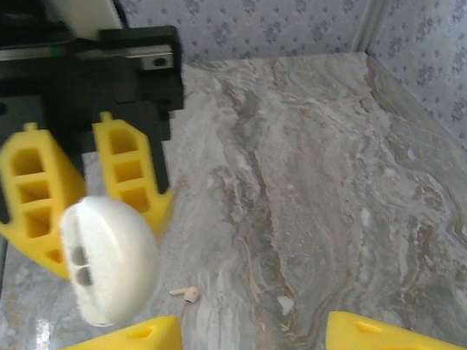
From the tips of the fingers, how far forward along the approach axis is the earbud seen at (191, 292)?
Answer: approx. 22.3 cm
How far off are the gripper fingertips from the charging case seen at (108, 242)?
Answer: approx. 5.4 cm
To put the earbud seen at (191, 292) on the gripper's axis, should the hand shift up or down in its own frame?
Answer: down
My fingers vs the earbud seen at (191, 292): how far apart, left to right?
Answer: left 6.5 cm
